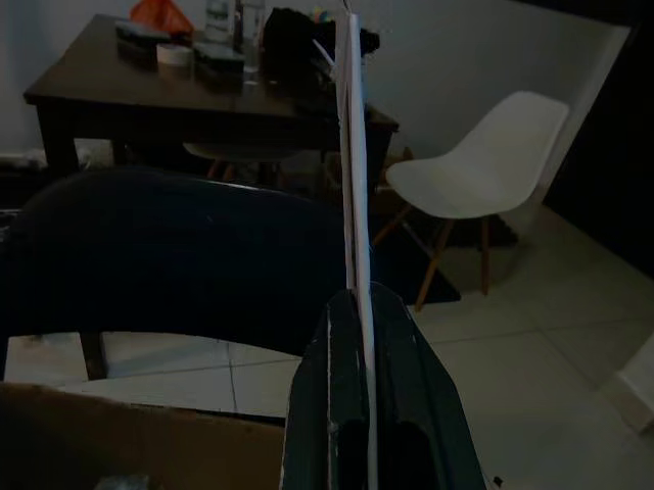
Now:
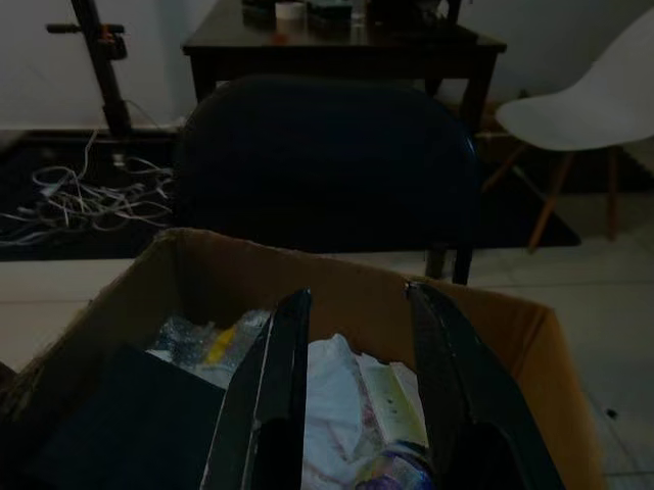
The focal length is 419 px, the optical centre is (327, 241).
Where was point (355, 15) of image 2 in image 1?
[248, 69]
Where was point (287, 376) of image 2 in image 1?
on the gripper
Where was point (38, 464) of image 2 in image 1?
out of view
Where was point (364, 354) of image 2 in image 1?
out of view
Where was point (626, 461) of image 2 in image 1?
out of view
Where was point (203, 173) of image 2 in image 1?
[41, 289]
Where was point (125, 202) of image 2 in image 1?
out of view
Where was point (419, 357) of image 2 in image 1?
on the gripper
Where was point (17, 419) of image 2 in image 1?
out of view
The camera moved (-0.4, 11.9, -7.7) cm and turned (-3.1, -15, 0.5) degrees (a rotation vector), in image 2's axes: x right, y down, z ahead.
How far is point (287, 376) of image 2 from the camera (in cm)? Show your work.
Same point in image 1: it moves with the camera, so can't triangulate
Estimated depth ≈ 7.3 cm
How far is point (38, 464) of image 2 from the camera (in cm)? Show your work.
Same point in image 1: out of view, so can't triangulate
Estimated depth ≈ 32.8 cm
